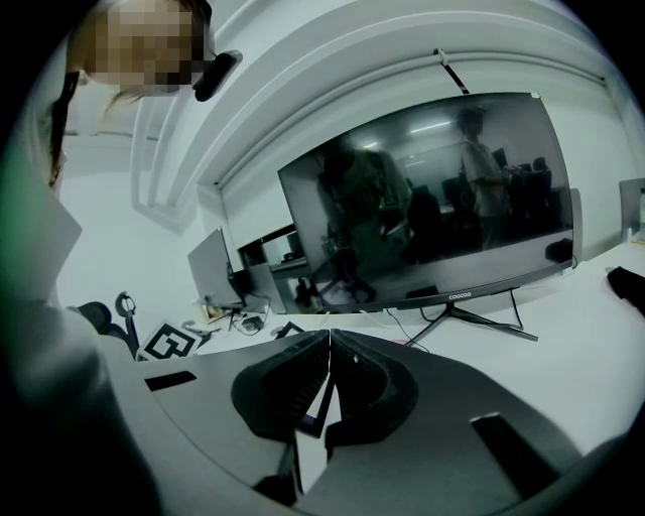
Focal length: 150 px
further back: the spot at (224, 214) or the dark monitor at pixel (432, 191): the spot at (224, 214)
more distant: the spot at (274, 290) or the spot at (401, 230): the spot at (274, 290)
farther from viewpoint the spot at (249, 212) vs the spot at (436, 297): the spot at (249, 212)
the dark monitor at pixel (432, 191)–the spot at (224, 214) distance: 56.1 inches
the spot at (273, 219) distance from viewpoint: 35.8 inches
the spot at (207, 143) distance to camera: 30.3 inches
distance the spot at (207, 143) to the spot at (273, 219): 31.4 inches
